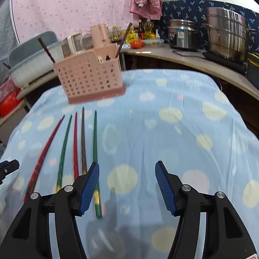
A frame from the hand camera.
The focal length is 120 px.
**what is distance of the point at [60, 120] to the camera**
~30.1 cm

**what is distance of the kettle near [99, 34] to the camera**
~75.1 cm

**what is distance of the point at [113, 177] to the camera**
~17.5 cm

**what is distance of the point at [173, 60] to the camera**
~53.6 cm

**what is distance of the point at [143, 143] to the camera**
~21.2 cm

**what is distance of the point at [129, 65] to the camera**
~94.7 cm

